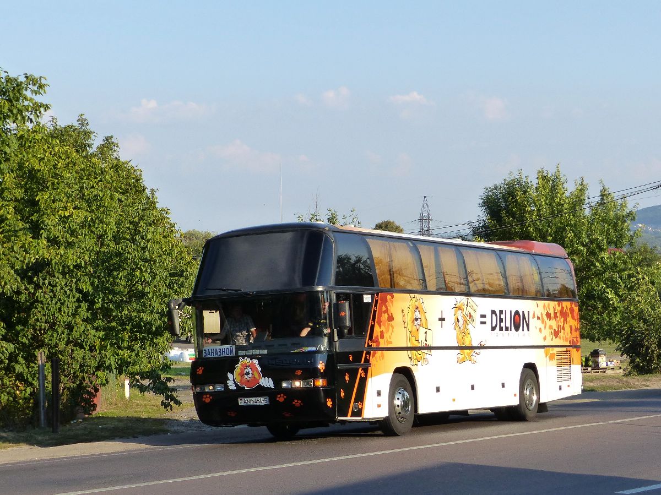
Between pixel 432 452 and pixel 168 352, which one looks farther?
pixel 168 352

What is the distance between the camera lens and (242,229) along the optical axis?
15.9 meters

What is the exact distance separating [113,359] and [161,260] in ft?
8.24

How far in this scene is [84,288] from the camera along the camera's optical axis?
787 inches

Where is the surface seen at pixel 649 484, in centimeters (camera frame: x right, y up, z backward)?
(329, -245, -984)

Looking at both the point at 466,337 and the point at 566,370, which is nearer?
the point at 466,337

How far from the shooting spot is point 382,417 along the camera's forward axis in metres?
15.9

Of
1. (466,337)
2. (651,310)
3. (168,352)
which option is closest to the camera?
(466,337)

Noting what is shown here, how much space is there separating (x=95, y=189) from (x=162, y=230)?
2.51 m

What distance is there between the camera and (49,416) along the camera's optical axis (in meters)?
20.9

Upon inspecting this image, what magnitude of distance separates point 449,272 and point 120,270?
7.18 metres

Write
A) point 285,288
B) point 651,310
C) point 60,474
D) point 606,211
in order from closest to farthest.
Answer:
point 60,474 → point 285,288 → point 651,310 → point 606,211

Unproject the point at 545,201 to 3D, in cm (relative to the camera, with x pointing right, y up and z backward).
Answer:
(1197, 258, -5309)

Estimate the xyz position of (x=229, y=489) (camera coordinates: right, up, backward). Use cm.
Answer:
(-105, -251, -989)

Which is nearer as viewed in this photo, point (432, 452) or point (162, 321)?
point (432, 452)

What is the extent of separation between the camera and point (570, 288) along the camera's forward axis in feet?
77.4

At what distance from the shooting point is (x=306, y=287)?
14.9m

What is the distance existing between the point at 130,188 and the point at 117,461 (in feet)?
86.6

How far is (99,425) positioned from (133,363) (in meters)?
1.51

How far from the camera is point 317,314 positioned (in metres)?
14.9

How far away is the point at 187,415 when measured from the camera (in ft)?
83.3

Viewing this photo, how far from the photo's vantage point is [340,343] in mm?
15219

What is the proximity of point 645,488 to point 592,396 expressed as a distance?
21.3 m
